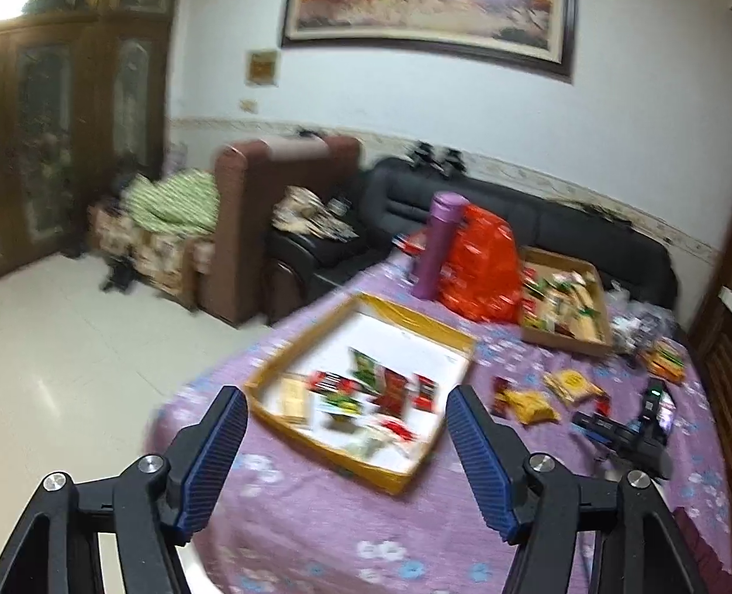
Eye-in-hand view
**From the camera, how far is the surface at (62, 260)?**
About 2.07 metres.

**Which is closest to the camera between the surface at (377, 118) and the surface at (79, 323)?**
The surface at (79, 323).

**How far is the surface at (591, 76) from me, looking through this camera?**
About 1.35 metres.

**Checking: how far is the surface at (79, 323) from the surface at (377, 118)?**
About 2.12 metres.

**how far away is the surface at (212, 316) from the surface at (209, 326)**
About 0.09 metres.

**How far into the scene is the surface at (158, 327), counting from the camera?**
About 1.65 metres.

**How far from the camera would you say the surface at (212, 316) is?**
About 1.81 metres.

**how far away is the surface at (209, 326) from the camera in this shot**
About 1.73 metres.

